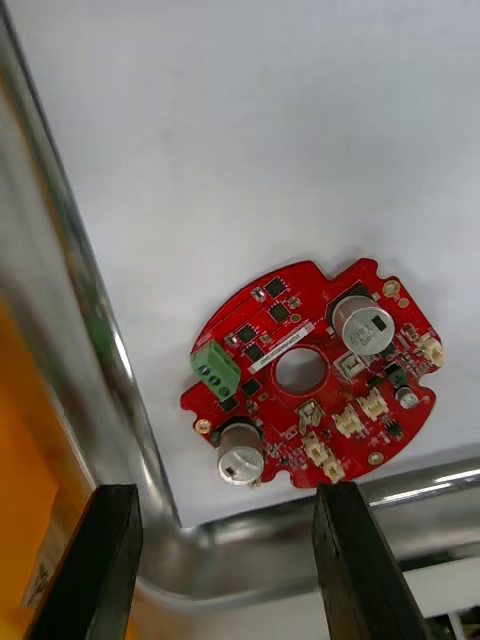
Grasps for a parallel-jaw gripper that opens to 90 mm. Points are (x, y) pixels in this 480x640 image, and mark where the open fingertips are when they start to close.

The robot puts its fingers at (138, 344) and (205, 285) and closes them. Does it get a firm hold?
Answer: No

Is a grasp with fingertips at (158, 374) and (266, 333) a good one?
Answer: Yes

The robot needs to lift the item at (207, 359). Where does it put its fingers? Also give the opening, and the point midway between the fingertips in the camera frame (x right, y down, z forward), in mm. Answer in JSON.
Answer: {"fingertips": [[185, 390], [252, 337]], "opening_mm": 31, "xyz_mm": [-4, 19, 137]}

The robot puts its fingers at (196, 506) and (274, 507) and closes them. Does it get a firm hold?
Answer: No

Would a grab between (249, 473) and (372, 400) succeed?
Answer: No

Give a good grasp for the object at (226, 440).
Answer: [[189, 447], [291, 445]]

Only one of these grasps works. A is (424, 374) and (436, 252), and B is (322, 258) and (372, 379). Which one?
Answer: B

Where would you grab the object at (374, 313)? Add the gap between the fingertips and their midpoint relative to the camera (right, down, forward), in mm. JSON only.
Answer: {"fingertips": [[312, 355], [402, 278]], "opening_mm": 38, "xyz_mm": [42, 3, 131]}

